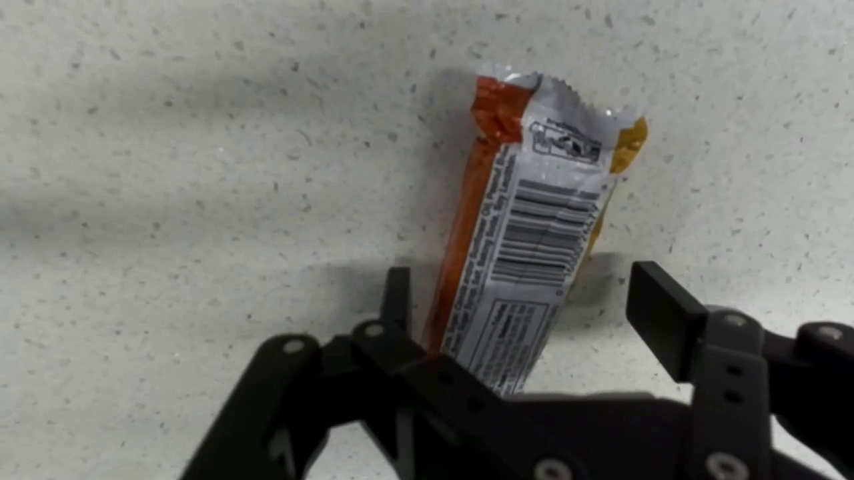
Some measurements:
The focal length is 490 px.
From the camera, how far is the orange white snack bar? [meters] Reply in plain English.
About 0.129 metres from the camera.
